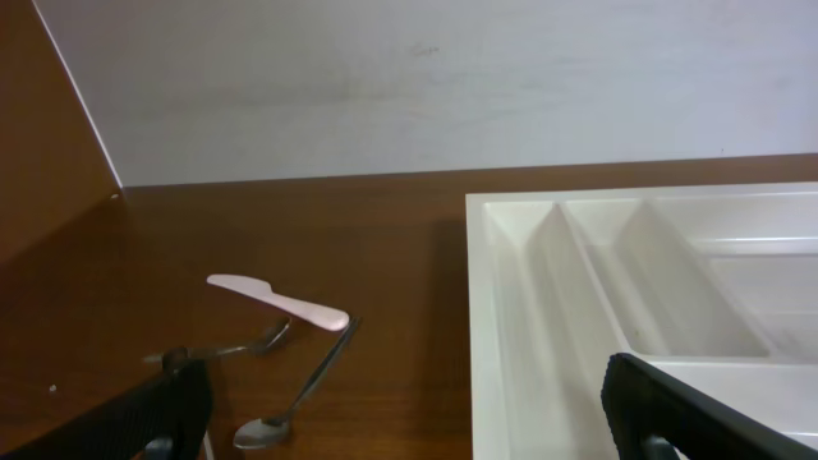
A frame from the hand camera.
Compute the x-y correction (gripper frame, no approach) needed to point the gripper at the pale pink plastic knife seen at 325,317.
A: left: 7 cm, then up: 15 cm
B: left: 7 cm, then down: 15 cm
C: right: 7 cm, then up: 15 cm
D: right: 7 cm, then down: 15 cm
B: left: 7 cm, then down: 15 cm
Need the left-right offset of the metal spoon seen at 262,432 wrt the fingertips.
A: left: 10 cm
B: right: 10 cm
A: left: 10 cm
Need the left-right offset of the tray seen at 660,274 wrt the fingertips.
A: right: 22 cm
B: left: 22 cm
A: right: 22 cm
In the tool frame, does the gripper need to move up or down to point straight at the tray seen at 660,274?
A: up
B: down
B: down
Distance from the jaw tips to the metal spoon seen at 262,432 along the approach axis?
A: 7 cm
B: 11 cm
B: 11 cm
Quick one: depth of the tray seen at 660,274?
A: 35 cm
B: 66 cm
A: 35 cm
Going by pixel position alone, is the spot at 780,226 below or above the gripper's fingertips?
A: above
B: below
A: above
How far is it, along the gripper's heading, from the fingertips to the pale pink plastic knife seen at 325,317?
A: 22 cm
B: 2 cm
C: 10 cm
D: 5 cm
A: 22 cm
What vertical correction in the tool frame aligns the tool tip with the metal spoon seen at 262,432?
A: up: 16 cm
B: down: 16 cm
B: down: 16 cm
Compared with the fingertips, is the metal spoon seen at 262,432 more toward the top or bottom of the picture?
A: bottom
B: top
A: bottom
